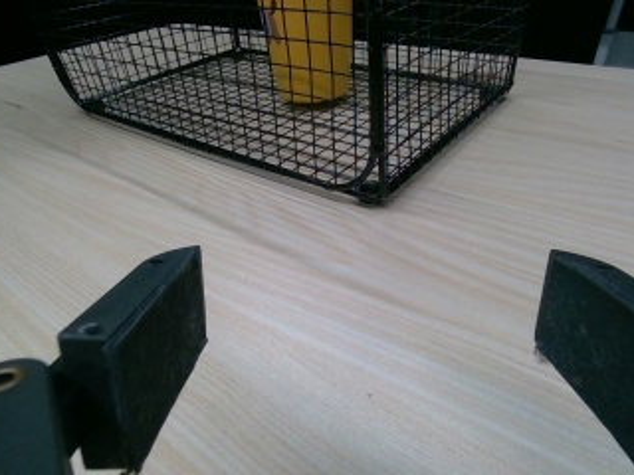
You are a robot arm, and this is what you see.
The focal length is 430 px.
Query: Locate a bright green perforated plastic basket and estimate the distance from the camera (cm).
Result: There isn't a bright green perforated plastic basket in this view.
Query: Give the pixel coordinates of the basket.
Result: 375,119
